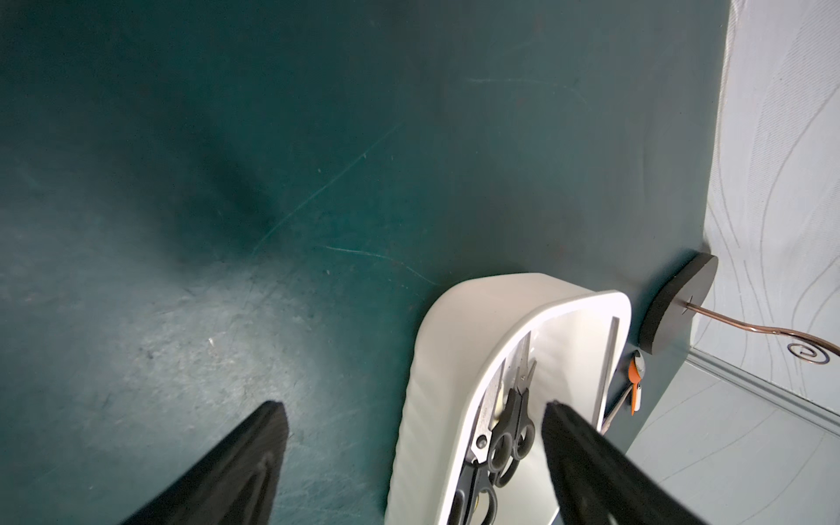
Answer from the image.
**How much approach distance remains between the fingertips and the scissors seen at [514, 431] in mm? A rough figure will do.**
Around 95 mm

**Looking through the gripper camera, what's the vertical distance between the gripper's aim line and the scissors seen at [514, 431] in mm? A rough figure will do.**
Down: 146 mm

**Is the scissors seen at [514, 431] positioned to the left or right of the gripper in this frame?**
Right

